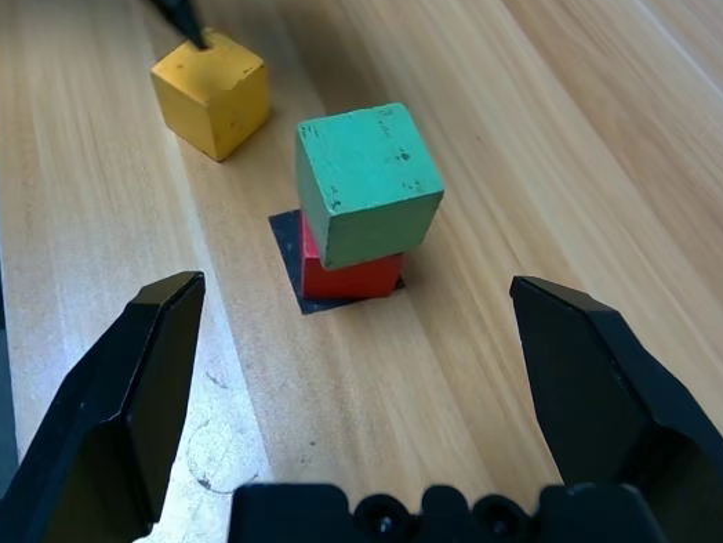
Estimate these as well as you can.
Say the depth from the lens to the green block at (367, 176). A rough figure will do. Approx. 19 centimetres.
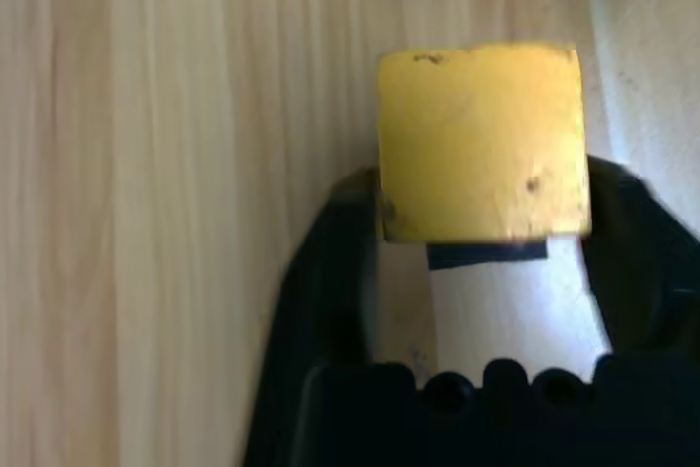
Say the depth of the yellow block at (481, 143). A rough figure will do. Approx. 11 centimetres.
